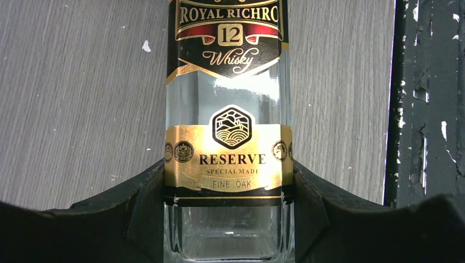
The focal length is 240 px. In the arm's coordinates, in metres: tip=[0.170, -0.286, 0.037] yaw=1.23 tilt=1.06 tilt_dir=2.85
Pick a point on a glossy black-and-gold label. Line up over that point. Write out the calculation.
Glossy black-and-gold label: pixel (230, 166)
Where the gripper would land: (228, 161)
Offset right in the picture ≈ 0.005 m
Offset up in the picture ≈ -0.006 m
Picture right, in the arm's axes = (cos(yaw), sin(yaw)) = (cos(1.23), sin(1.23)) = (0.334, 0.942)
Picture up, in the arm's axes = (-sin(yaw), cos(yaw)) = (-0.942, 0.334)
Move = offset right × picture right + offset up × picture up = 0.005 × (0.334, 0.942) + (-0.006) × (-0.942, 0.334) = (0.007, 0.003) m
New position = tip + move = (0.170, -0.286) + (0.007, 0.003) = (0.177, -0.283) m
Length of the move = √(0.007² + 0.003²) = 0.008 m
Lined up already (within 0.02 m)? 0.008 < 0.02, so yes
